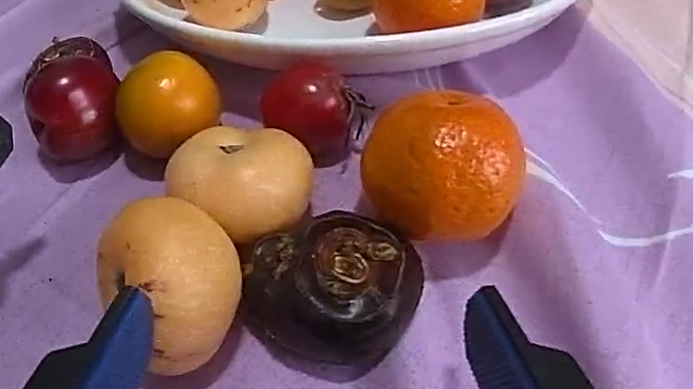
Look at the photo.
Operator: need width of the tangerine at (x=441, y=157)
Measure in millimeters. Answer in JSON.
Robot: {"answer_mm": 48}
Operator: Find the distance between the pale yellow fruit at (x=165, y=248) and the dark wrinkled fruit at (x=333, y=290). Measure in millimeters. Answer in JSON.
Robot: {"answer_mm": 43}
